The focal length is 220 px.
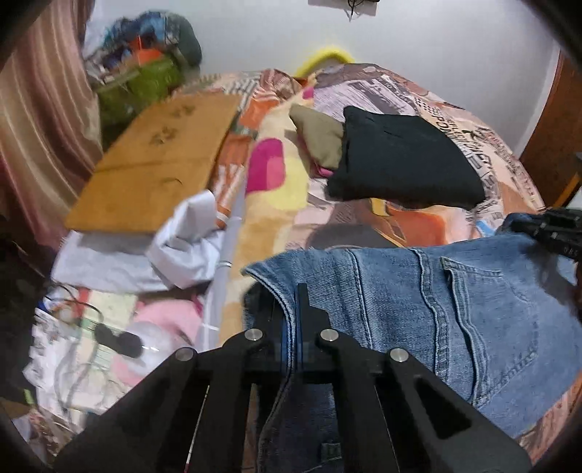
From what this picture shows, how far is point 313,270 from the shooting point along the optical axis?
0.407ft

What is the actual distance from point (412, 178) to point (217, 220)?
30.6 cm

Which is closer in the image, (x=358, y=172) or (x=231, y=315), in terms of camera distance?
(x=231, y=315)

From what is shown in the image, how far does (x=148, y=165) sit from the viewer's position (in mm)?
373

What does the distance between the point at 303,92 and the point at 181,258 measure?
0.566m

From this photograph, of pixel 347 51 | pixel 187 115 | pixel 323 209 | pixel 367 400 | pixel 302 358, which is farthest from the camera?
pixel 347 51

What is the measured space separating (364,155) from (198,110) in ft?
1.611

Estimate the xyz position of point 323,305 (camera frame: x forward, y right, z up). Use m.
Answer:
(0.114, 0.017, -0.037)

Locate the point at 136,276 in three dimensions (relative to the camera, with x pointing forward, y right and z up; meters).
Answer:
(0.312, -0.267, -0.072)

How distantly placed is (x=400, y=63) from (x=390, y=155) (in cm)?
142.6

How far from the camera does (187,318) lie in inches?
10.80

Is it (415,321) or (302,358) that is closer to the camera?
(302,358)

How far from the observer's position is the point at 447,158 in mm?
281

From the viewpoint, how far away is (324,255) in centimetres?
13.2

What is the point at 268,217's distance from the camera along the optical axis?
21.4 cm

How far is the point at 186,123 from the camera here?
0.465 metres

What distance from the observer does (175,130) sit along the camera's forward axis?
44.7 cm

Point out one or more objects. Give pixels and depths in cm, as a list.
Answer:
- olive garment (320,135): 31.7 cm
- wooden lap board (156,164): 37.4 cm
